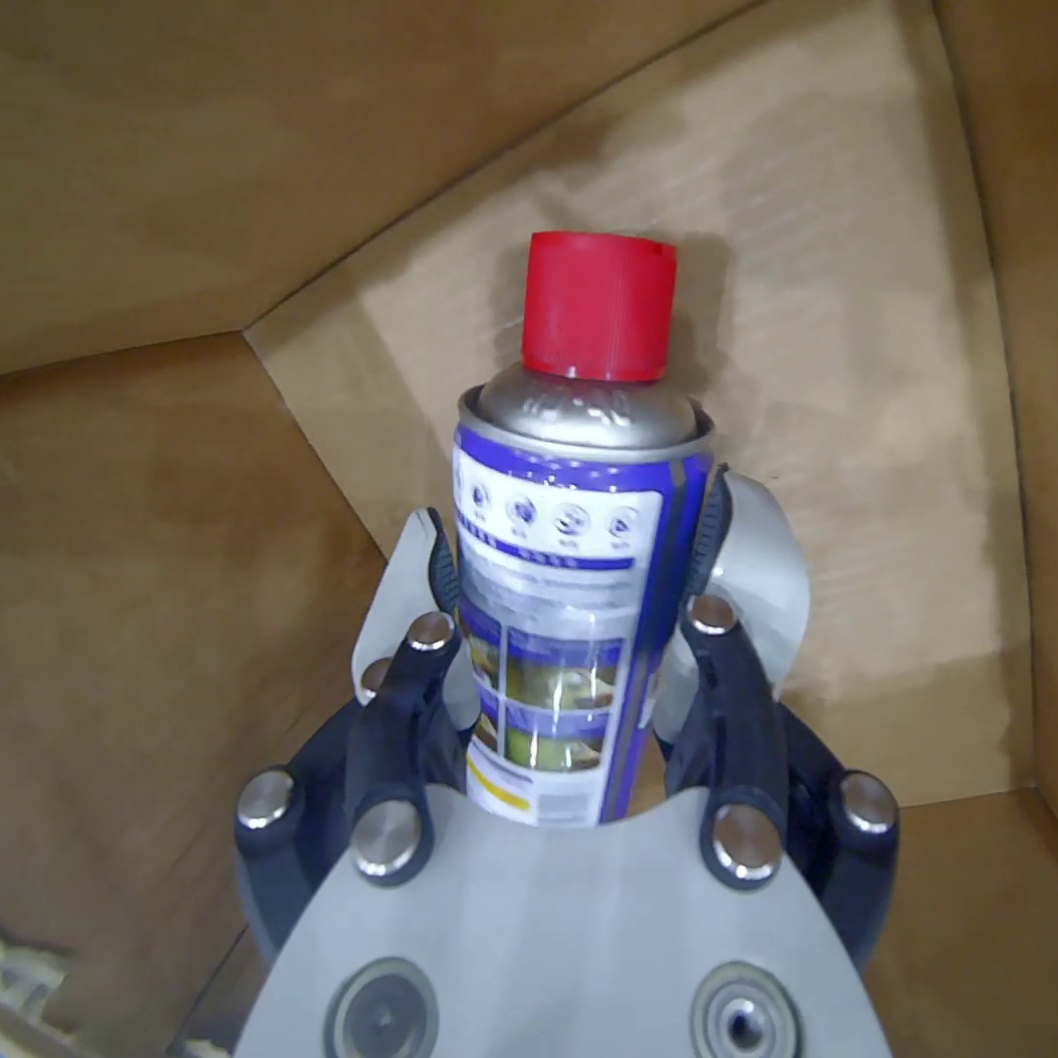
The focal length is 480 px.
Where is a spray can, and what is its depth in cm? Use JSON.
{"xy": [579, 461], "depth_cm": 8.2}
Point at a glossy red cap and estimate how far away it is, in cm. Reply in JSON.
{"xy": [597, 296], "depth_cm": 8.6}
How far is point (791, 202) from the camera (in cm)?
11.7
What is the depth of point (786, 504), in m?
0.153
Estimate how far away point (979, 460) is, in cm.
13.6
